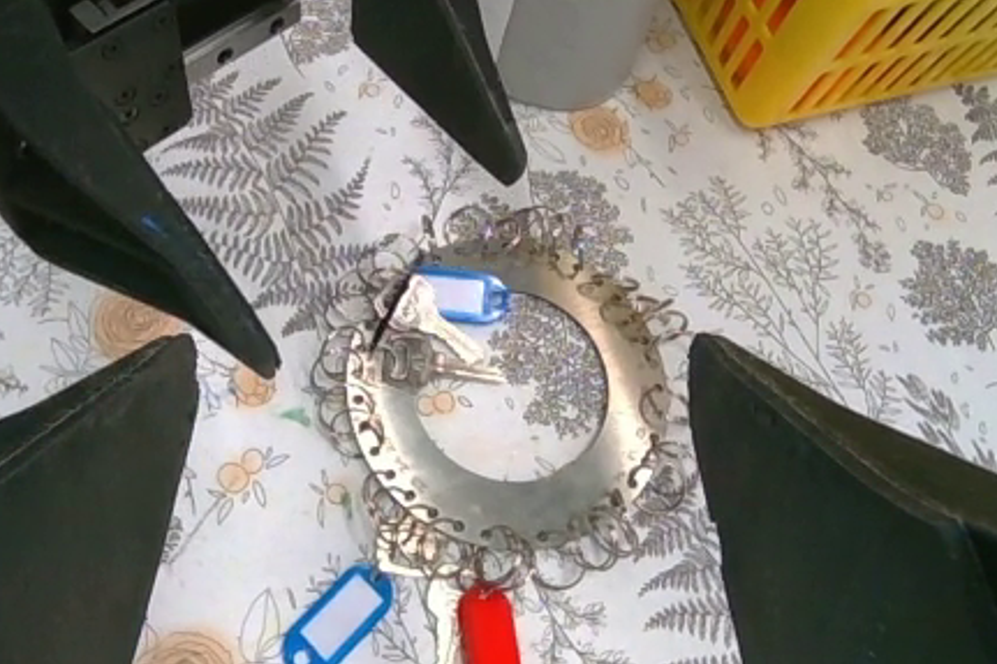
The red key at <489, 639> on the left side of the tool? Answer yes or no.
No
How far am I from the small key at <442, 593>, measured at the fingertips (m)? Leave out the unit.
0.236
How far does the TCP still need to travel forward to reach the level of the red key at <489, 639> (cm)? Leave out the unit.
2.3
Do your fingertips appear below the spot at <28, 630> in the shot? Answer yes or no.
No
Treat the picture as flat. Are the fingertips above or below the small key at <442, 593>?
Above
